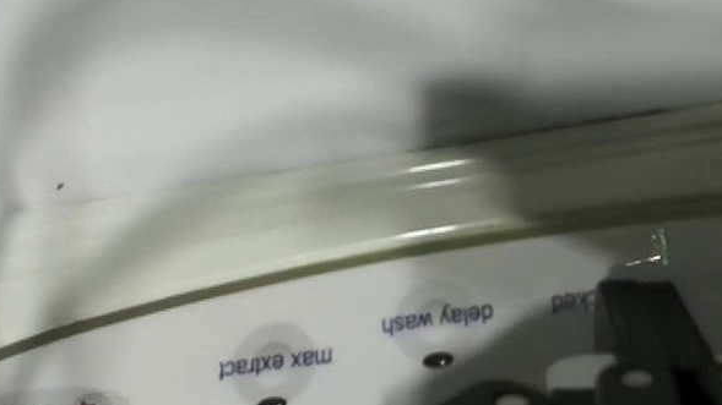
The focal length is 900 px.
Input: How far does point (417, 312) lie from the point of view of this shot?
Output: roughly 19.1 centimetres
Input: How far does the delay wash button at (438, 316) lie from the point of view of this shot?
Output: roughly 18.9 centimetres
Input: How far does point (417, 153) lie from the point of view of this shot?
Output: roughly 21.0 centimetres
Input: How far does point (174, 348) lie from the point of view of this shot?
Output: roughly 20.2 centimetres
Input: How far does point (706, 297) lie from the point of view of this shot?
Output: roughly 17.6 centimetres
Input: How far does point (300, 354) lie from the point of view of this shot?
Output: roughly 19.4 centimetres
